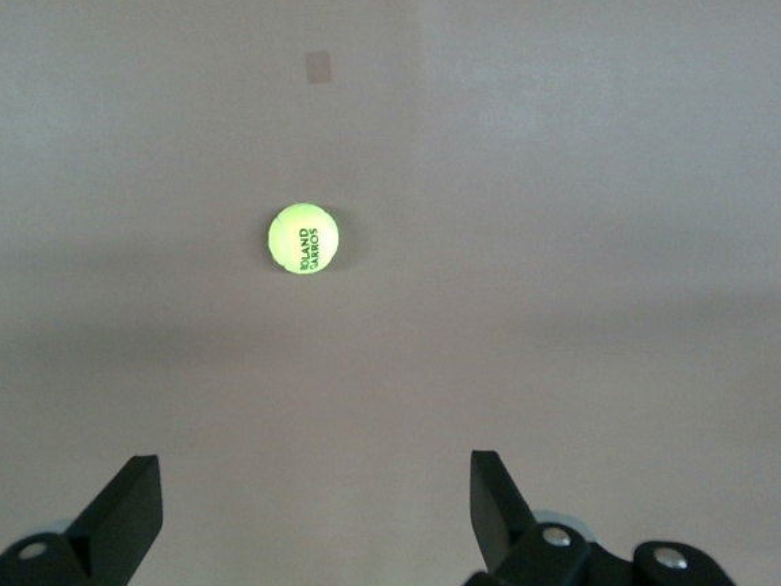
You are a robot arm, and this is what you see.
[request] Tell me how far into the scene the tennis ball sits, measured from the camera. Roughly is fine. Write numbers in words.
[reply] forty-nine centimetres
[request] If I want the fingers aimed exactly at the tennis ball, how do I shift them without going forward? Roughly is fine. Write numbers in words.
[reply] three centimetres to the left, then six centimetres up
